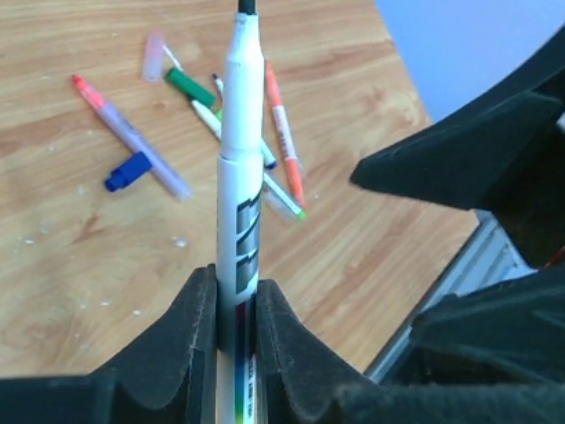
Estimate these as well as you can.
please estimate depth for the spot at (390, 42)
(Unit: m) Around 0.687 m.
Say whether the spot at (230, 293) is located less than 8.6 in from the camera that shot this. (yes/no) yes
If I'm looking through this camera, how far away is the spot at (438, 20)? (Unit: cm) Depth: 69.9 cm.
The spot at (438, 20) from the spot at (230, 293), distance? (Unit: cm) 66.3 cm or so.
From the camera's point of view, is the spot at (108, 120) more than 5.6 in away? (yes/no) yes
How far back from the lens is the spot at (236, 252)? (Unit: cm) I'd say 12.2 cm.
